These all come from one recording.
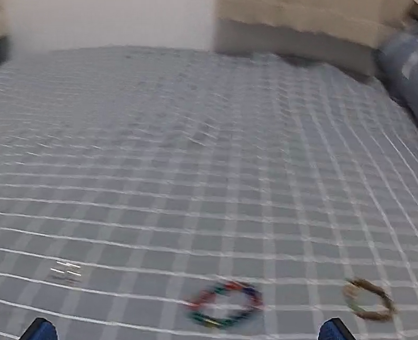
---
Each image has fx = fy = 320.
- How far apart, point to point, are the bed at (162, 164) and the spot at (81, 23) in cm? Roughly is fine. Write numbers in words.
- Eighty-five centimetres
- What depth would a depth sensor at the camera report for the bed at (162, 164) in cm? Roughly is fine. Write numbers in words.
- Fifty-four centimetres
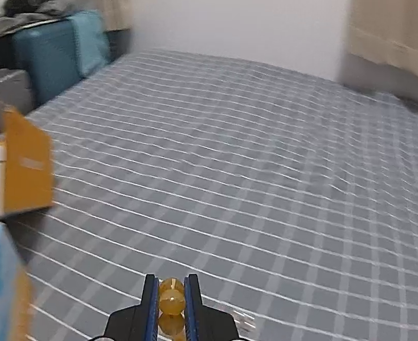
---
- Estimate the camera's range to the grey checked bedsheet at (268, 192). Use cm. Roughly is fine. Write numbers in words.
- Fifty-seven centimetres
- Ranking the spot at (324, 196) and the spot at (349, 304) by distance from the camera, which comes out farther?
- The spot at (324, 196)
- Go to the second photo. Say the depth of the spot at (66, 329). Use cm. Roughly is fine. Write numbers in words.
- Thirty centimetres
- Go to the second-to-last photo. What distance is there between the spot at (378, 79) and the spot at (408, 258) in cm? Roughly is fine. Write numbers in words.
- Ninety centimetres
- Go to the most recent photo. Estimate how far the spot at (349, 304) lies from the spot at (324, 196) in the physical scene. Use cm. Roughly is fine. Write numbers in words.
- Twenty-five centimetres
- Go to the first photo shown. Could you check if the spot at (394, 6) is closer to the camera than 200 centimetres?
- Yes
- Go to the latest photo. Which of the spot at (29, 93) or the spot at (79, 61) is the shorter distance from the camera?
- The spot at (29, 93)
